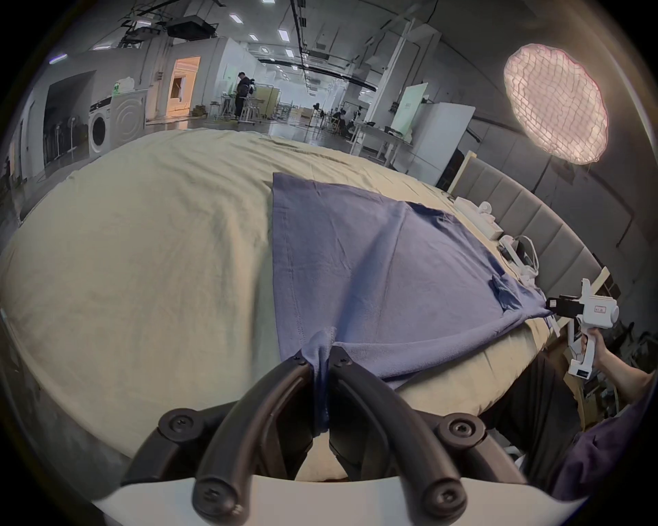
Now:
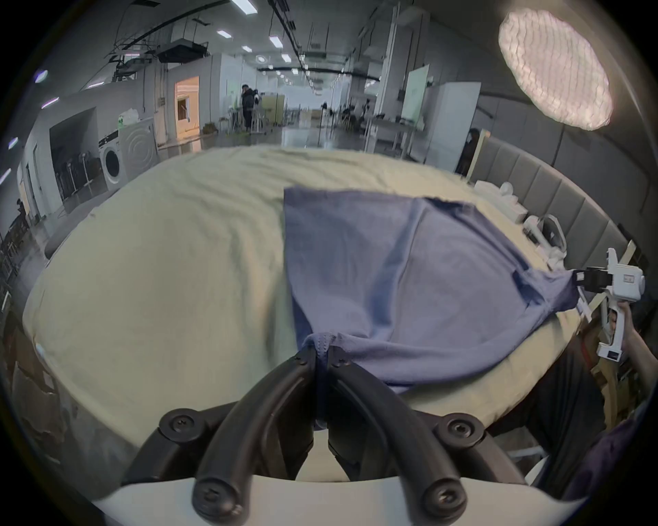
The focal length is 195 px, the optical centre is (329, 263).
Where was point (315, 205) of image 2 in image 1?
[303, 192]
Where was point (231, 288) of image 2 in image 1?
[211, 261]
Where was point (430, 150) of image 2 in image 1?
[413, 163]
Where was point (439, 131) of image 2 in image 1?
[425, 146]
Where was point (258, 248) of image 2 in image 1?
[243, 225]
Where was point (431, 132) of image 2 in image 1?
[417, 147]
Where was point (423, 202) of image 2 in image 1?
[407, 207]
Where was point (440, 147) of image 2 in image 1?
[424, 162]
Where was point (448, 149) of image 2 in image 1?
[431, 164]
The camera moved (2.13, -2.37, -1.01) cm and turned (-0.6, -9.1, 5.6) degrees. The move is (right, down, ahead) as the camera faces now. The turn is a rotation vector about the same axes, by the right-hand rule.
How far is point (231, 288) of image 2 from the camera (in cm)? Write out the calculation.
Same point in image 1: (211, 261)
Lens distortion: too large to triangulate
Estimated depth ~ 21.8 cm
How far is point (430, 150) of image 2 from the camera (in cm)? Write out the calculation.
Same point in image 1: (413, 163)
Lens distortion: too large to triangulate
Estimated depth ~ 288.8 cm
